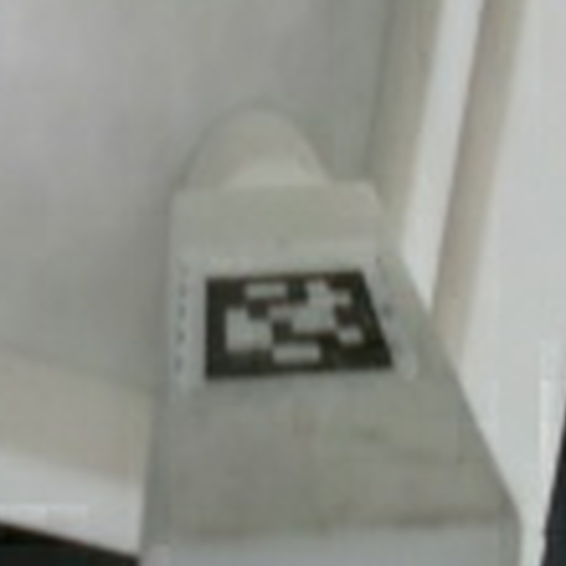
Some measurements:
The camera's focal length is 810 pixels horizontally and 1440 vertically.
What is the direct line distance between the surface at (501, 90) and the surface at (542, 126)?
About 0.7 centimeters, straight-line.
If I drew a straight line from the surface at (84, 403) to the surface at (455, 43), how long would it be?
Just about 7.5 centimeters.
what is distance of the surface at (280, 177) to the camera
It's about 13.9 centimeters away.
distance from camera to the surface at (7, 192)?
It's roughly 15.2 centimeters from the lens.
How far is the surface at (105, 228) from where the picture was taken?
Maybe 15.5 centimeters.
Estimate the distance from the camera to the surface at (542, 126).
13.5 centimeters, roughly.
What depth does the camera see the surface at (455, 43) at?
It's 13.3 centimeters away.
